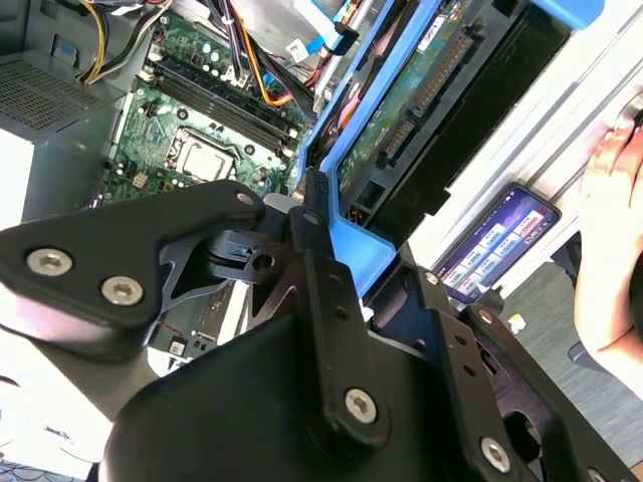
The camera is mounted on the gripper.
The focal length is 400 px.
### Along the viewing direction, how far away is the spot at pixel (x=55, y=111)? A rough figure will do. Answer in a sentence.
It's roughly 32cm from the lens.

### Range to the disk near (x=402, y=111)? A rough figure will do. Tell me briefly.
Somewhere near 12cm.

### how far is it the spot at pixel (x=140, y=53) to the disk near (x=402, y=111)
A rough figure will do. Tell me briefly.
approx 35cm

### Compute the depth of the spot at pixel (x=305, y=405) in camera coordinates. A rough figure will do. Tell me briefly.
Roughly 7cm from the viewpoint.

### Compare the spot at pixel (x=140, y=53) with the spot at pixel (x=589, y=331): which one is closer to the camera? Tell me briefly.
The spot at pixel (x=140, y=53), I think.

